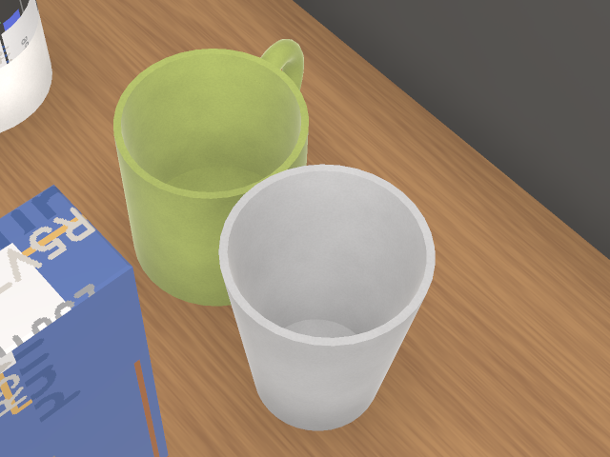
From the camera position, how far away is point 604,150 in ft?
1.477

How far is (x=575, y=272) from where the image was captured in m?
0.485

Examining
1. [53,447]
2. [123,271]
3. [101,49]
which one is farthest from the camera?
[101,49]

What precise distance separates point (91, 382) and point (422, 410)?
18.9 centimetres

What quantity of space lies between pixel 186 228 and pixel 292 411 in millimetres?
83

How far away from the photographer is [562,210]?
19.51 inches

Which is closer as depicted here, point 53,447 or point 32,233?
point 32,233

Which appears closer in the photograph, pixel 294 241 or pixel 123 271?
pixel 123 271

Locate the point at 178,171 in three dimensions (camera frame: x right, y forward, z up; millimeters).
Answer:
(-58, 501, 26)

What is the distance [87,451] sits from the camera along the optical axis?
31.8 cm

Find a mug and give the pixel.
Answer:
[204,148]

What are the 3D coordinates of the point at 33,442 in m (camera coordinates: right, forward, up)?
(-0.073, 0.290, -0.057)

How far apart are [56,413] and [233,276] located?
0.347 ft

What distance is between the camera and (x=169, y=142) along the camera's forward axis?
480 mm

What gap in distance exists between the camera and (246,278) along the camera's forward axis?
0.408 metres

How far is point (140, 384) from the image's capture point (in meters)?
0.314

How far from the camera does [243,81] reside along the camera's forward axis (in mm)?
456

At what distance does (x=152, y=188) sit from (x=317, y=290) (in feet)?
0.276
